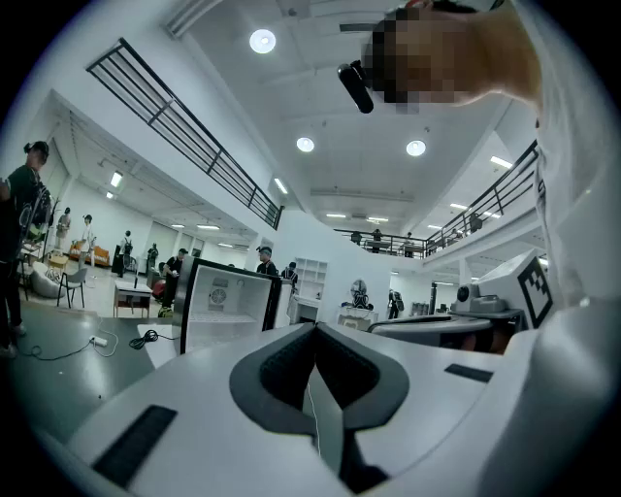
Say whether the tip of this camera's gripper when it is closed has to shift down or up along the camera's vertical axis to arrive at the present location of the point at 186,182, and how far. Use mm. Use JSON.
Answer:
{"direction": "up", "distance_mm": 1283}

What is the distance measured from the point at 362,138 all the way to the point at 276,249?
13.135ft

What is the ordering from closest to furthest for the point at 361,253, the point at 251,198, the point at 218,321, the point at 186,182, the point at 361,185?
the point at 218,321
the point at 186,182
the point at 251,198
the point at 361,253
the point at 361,185

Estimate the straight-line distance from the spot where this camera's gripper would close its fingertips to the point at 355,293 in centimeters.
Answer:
387.5

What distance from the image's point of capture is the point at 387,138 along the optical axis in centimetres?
290.6

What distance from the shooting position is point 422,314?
15.434 ft

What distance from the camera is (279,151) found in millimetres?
3941

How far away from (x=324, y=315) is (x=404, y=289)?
3.52 metres

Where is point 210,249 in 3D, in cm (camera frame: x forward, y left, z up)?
(501.9, 407.9, 4.7)

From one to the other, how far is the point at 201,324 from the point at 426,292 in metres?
6.80

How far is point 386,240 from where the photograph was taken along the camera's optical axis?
5595 mm

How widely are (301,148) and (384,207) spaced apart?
12.692 feet

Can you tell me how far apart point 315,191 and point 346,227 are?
2.05 meters

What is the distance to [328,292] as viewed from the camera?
383.2 centimetres

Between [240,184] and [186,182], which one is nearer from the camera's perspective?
[186,182]

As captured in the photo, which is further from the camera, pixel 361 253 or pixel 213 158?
pixel 361 253

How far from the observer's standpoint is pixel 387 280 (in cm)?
391.5

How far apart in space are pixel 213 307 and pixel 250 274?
31.7cm

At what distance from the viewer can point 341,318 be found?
11.516ft

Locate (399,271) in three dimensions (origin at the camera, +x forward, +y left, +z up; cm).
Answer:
(506.1, -320.8, -76.4)

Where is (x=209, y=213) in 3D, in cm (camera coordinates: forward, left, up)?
(324.3, 271.9, 98.6)

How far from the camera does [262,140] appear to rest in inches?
130.14

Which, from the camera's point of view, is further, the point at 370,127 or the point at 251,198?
the point at 251,198

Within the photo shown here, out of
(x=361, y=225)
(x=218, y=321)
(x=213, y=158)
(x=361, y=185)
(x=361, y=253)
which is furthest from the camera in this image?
(x=361, y=225)

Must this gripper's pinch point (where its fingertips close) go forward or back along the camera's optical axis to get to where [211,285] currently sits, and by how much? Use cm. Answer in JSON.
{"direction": "forward", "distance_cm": 57.1}

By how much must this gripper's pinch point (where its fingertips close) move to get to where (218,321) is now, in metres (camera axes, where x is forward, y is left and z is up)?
(0.448, 0.442, -0.268)

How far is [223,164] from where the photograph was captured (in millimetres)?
2745
